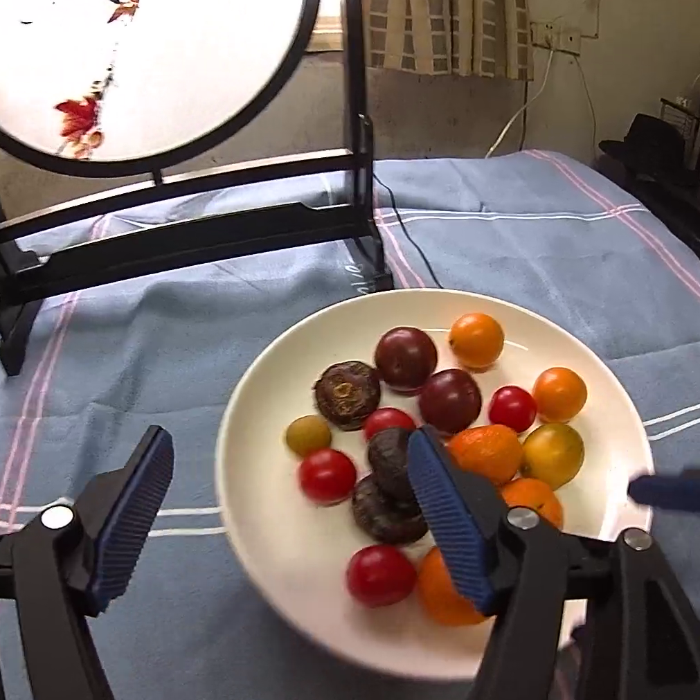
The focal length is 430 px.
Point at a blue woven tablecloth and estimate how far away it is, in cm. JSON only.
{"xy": [172, 348], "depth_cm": 32.7}
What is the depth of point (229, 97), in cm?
29.4
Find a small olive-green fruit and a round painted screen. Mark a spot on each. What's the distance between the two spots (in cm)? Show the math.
Small olive-green fruit: pixel (307, 434), depth ≈ 22.7 cm
Round painted screen: pixel (130, 10), depth ≈ 23.0 cm
Difference across the image ≈ 31.4 cm
Depth difference = 23.0 - 22.7 = 0.3 cm
Distance = √(difference across the image² + depth difference²) = √(31.4² + 0.3²) = 31.4 cm
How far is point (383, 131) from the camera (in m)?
0.99
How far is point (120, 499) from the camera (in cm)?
8.3
